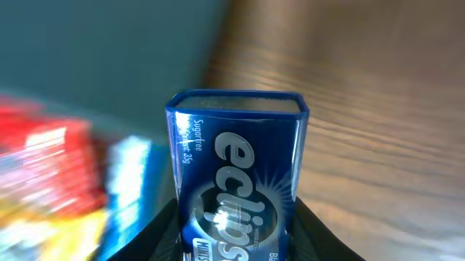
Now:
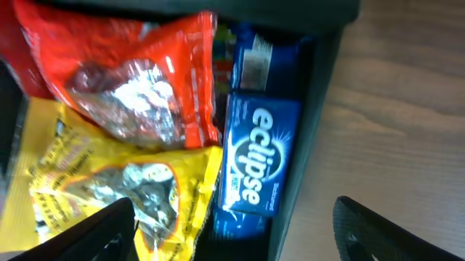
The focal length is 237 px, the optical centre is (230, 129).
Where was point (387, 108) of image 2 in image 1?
hidden
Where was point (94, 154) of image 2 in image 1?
out of view
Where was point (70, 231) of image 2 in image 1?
on the gripper
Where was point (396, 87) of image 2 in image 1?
hidden
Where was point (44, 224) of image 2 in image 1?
out of view
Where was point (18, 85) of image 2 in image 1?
out of view
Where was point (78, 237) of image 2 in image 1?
on the gripper
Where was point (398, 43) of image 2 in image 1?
hidden
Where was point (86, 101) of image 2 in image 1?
out of view
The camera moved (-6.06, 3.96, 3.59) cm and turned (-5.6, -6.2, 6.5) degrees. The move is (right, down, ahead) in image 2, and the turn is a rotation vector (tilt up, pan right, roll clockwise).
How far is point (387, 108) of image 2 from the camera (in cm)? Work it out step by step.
In image 1: hidden, so can't triangulate
Depth by eye ≈ 17.4 cm
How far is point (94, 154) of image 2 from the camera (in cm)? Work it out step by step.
In image 1: out of view, so can't triangulate
Depth by eye ≈ 16.4 cm
